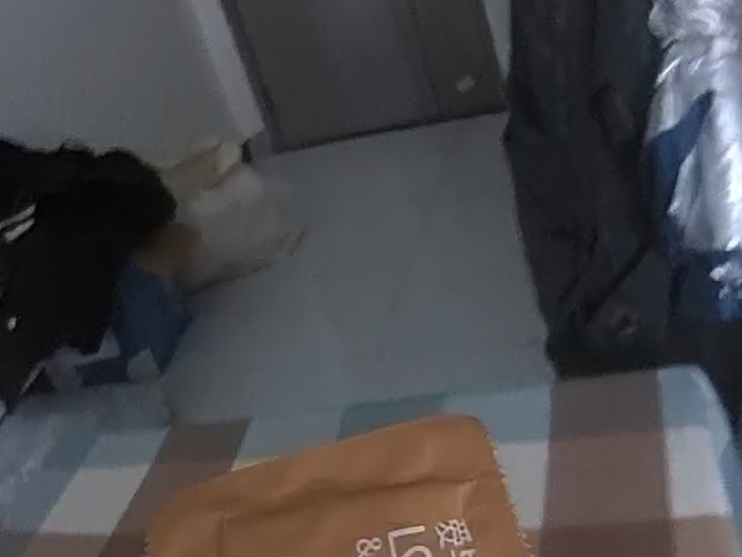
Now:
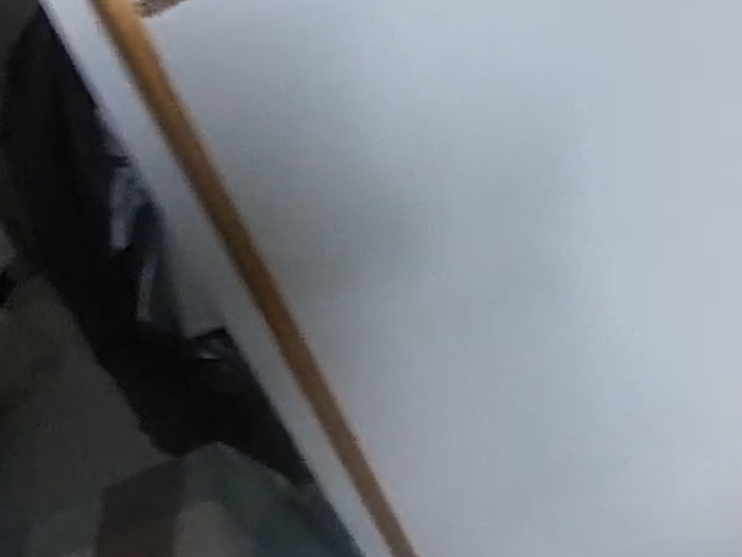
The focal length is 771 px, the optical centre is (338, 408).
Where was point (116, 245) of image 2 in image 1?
[663, 123]
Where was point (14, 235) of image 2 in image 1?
[265, 108]
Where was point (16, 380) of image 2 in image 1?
[257, 250]
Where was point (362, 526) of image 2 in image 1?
out of view
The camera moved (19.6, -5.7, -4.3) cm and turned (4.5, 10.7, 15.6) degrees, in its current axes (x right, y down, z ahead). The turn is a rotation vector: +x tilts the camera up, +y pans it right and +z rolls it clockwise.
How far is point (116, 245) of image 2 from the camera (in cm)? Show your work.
In image 1: (663, 123)
Lens distortion: too large to triangulate
Estimated depth ≈ 44.5 cm
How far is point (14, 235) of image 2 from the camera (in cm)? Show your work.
In image 1: (265, 108)
Lens distortion: too large to triangulate
Estimated depth ≈ 256.3 cm
